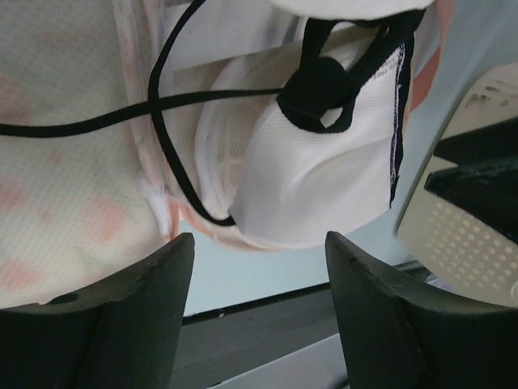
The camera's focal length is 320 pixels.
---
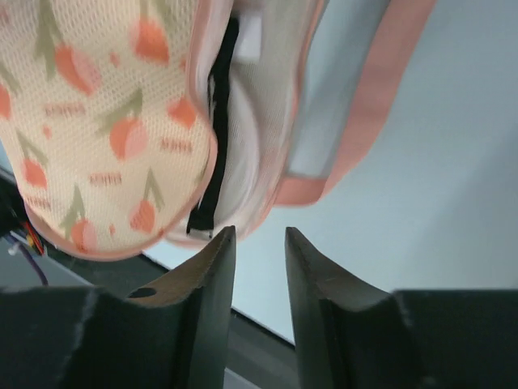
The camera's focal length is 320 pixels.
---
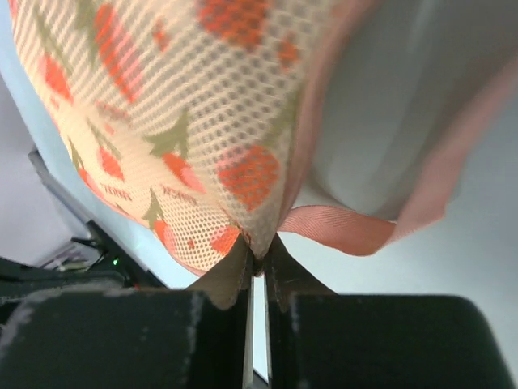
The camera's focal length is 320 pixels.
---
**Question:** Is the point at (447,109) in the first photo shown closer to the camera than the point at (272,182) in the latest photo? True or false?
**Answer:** false

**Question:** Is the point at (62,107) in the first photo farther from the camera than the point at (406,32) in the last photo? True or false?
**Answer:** true

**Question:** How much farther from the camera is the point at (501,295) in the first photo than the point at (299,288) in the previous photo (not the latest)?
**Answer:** 202 millimeters

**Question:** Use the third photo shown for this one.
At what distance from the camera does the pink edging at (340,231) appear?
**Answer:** 157 millimeters

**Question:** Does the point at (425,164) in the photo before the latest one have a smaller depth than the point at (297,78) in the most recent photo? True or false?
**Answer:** false

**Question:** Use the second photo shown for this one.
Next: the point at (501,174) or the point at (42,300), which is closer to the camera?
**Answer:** the point at (42,300)

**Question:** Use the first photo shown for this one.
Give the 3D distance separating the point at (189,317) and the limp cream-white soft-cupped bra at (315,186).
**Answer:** 166 millimeters

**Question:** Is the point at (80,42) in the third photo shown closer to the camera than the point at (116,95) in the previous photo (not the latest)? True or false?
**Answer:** true

